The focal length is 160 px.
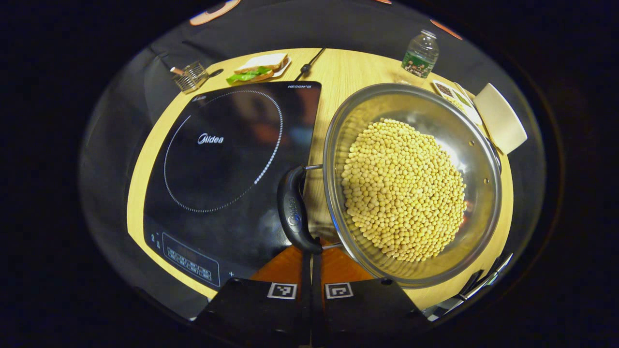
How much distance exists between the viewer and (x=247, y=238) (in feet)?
0.41

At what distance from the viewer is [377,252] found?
0.437ft

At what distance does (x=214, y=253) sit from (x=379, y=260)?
0.17 metres

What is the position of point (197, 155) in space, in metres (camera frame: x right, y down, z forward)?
(-0.138, -0.030, 0.153)

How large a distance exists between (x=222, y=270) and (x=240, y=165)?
0.422ft

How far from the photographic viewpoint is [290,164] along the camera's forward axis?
14.4 centimetres

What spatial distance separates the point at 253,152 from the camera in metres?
0.15

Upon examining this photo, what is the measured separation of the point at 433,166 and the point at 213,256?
292 mm

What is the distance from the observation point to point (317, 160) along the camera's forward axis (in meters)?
0.18

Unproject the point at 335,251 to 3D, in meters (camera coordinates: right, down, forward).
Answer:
(0.021, 0.066, 0.108)

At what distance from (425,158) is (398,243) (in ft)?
0.43

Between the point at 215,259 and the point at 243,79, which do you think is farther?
the point at 243,79

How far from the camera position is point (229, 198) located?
136 mm

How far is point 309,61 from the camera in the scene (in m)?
0.27

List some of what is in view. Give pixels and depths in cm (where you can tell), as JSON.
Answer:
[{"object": "steel pot", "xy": [411, 183], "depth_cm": 16.0}, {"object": "white toaster", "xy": [500, 118]}, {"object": "black induction cooktop", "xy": [217, 164], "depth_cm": 14.8}, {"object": "wire basket", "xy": [189, 78]}, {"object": "water bottle", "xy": [420, 53]}, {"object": "wooden table", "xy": [348, 72], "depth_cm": 24.3}]

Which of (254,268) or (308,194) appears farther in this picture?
(308,194)

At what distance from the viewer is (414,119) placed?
0.17 meters
